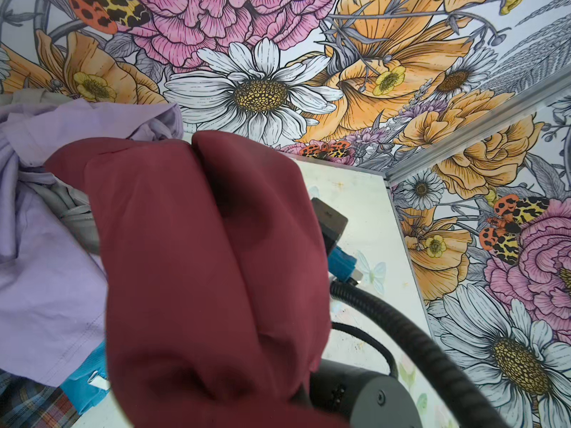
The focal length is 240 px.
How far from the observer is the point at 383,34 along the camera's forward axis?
39.6cm

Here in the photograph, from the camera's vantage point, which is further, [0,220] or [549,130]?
[549,130]

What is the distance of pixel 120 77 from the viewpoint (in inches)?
14.74

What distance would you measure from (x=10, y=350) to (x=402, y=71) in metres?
0.658

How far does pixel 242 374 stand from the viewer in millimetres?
73

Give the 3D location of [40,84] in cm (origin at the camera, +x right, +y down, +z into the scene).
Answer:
(-40.6, -20.0, 35.6)

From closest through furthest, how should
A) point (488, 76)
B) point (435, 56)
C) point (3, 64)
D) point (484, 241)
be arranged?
point (3, 64)
point (435, 56)
point (488, 76)
point (484, 241)

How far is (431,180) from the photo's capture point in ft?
2.540

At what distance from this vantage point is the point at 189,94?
0.428m

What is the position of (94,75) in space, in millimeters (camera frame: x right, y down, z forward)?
(-315, -213, 361)

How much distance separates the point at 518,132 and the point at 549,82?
0.100 m

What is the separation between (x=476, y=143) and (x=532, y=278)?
1.069 ft

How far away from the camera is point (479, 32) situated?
42.6cm

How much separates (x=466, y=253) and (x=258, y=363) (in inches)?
31.14

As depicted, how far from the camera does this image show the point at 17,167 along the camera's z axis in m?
0.214

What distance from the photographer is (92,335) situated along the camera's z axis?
226 millimetres

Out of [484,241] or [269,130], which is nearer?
[269,130]

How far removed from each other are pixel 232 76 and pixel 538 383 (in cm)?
87.2

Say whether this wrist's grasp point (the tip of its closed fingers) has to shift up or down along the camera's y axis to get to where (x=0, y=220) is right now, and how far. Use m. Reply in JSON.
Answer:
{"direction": "up", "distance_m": 0.042}

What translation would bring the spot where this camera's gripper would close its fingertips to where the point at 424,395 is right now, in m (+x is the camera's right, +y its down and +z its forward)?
(0.322, 0.339, 0.494)

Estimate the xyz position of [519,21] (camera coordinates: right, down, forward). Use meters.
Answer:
(0.383, -0.297, 0.421)

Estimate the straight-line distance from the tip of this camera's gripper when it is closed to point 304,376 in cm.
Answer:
1.9

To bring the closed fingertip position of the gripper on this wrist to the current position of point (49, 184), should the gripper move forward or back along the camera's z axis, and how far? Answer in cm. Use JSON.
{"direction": "forward", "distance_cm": 14.1}

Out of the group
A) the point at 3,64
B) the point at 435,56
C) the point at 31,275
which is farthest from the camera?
the point at 435,56

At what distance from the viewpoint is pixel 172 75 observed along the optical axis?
1.277ft

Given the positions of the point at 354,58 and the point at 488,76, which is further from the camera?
the point at 488,76

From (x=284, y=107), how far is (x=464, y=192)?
0.551m
